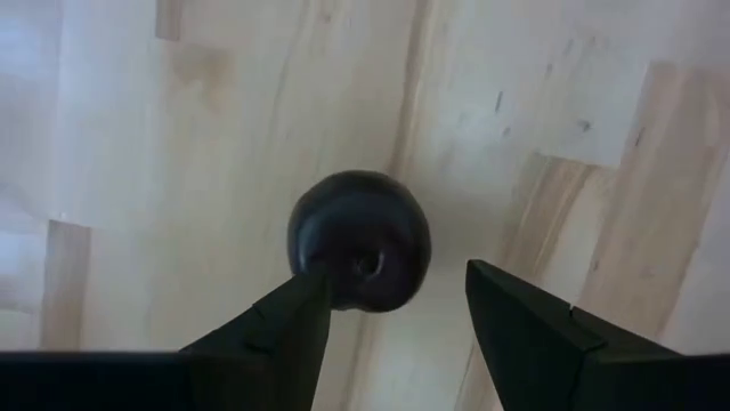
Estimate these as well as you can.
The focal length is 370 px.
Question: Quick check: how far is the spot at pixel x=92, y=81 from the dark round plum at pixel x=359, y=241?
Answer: I'd say 6.0 inches.

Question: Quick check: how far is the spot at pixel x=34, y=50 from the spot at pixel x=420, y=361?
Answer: I'd say 9.3 inches.

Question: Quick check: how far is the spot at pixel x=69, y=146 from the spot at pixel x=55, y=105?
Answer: I'd say 0.8 inches.

